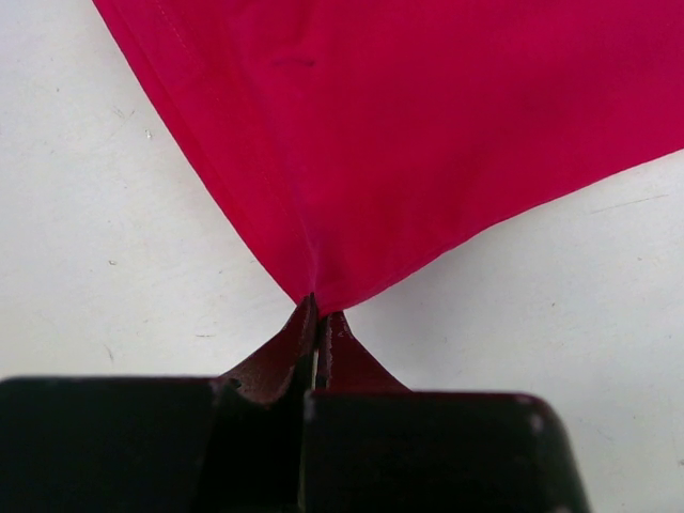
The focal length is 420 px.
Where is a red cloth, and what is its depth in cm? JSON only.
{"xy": [361, 134], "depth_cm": 17.7}
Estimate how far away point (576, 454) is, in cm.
22.8
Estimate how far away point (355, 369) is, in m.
0.085
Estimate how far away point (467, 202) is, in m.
0.184
